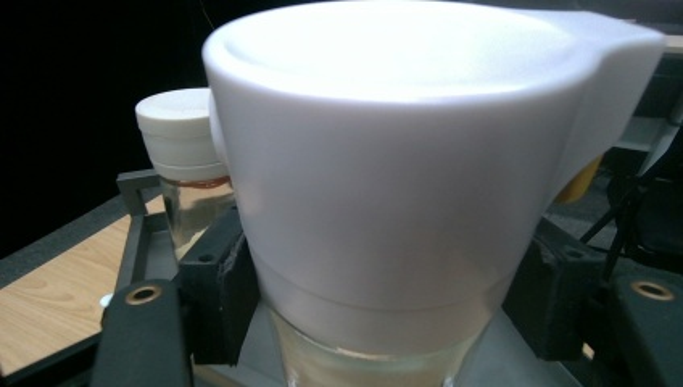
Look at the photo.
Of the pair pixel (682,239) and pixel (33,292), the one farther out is pixel (682,239).
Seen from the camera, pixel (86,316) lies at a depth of 13.5 inches.
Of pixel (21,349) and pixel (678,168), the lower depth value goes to pixel (21,349).
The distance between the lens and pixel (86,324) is 13.2 inches.
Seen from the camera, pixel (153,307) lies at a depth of 2.4 inches.
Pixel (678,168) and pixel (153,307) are 61.7 inches apart.
